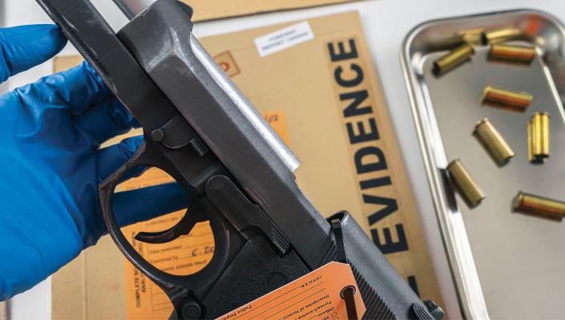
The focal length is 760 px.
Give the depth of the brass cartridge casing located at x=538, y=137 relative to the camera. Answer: 450 mm.
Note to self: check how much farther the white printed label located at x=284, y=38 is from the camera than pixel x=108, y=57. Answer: 160 mm.
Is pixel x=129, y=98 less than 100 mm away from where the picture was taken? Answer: Nope.
